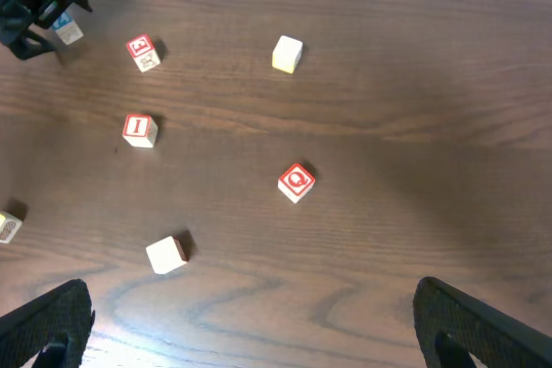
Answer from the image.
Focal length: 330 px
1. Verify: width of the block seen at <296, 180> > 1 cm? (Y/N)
Y
